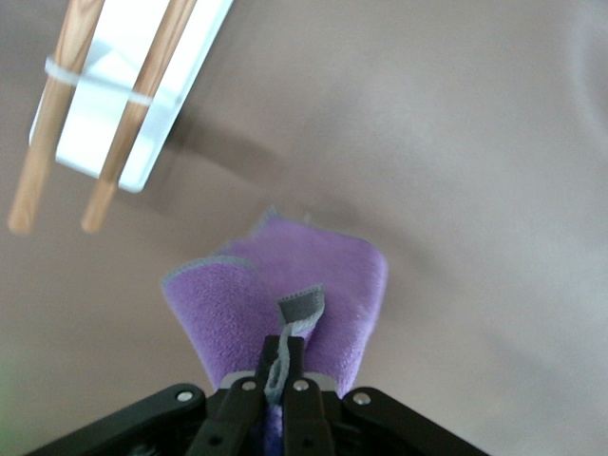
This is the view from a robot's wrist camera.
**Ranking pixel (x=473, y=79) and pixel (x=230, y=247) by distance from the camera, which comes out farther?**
pixel (x=473, y=79)

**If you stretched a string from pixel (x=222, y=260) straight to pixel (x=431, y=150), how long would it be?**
I'd say 12.4in.

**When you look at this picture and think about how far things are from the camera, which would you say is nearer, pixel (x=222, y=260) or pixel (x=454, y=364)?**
Pretty sure it's pixel (x=222, y=260).

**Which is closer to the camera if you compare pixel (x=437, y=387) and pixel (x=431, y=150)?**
That's pixel (x=431, y=150).

